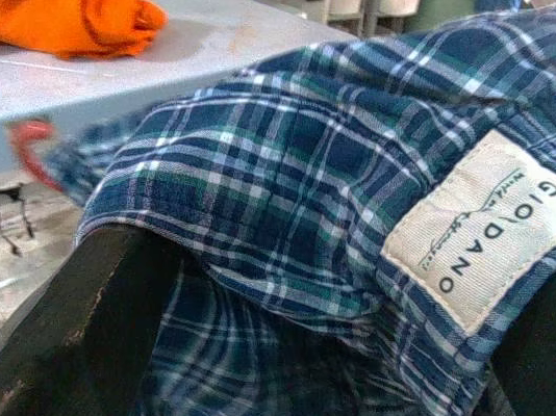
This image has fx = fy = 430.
the white label, width
Use a full sentence. -> The width across the white label works out to 2.1 cm.
Check the length of the white label. Use a full sentence. -> At full length, the white label measures close to 3.0 cm.
the white label or the plaid cloth nearer to camera
Use a full sentence. -> Looking at the white label and the plaid cloth, the camera sits closer to the white label.
